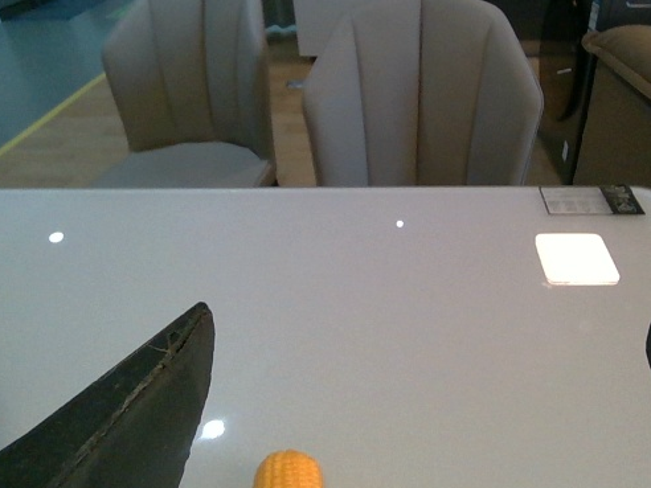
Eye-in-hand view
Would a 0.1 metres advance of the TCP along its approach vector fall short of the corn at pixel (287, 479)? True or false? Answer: true
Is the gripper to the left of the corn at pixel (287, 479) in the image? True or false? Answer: false
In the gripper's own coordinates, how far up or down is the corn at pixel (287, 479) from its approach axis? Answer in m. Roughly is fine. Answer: down: 0.28 metres
